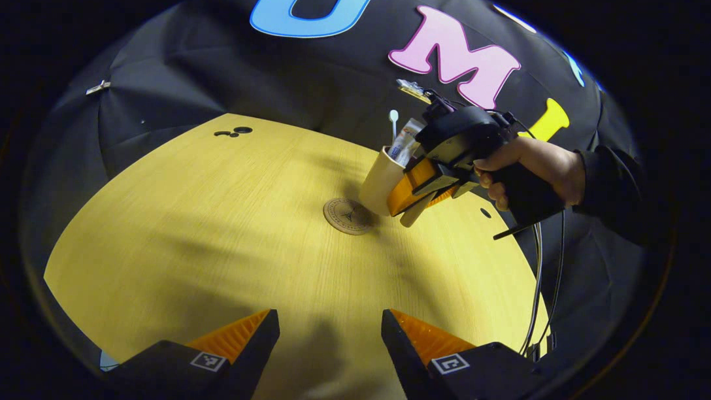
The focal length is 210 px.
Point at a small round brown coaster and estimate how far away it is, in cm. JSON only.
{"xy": [346, 215], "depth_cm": 36.7}
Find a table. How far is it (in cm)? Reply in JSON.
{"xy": [210, 243], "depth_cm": 23.9}
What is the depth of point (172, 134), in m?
0.466
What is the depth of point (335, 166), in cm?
48.6
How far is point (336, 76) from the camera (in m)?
0.433
